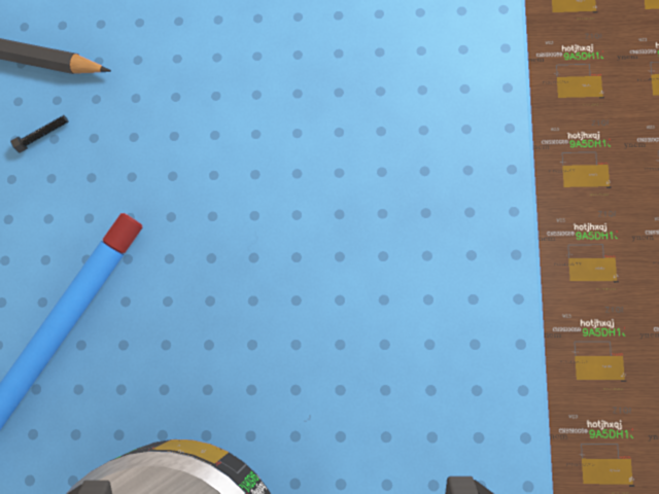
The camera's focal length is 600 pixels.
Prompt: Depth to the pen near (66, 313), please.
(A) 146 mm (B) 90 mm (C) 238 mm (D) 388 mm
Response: C

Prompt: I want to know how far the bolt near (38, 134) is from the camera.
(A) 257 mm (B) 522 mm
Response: A

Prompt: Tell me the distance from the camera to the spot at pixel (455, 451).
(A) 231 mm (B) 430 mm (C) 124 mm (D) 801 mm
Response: A

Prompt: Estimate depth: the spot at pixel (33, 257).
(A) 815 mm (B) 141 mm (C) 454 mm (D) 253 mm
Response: D

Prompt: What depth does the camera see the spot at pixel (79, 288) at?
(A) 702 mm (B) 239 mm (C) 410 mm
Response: B

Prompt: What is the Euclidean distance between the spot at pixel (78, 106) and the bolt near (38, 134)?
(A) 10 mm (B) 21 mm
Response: B

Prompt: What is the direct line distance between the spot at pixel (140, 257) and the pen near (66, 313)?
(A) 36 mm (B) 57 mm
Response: A

